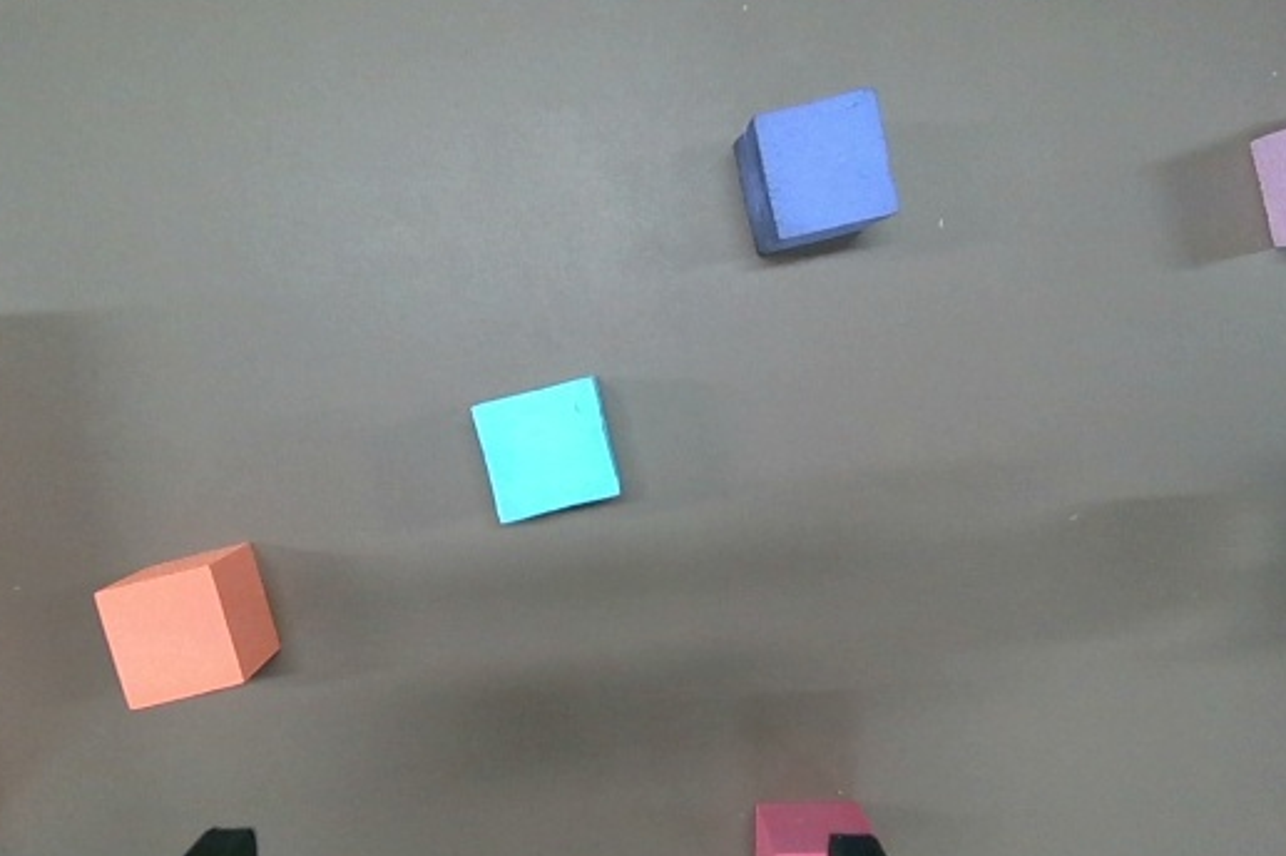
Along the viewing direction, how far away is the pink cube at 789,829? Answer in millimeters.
I'd say 528 mm.
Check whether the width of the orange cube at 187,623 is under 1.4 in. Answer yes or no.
No
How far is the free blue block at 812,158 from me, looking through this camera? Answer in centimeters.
Maybe 45.2 cm.
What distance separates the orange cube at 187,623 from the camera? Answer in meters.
Approximately 0.471 m.
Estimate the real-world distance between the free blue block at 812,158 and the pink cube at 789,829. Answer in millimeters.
About 351 mm, straight-line.
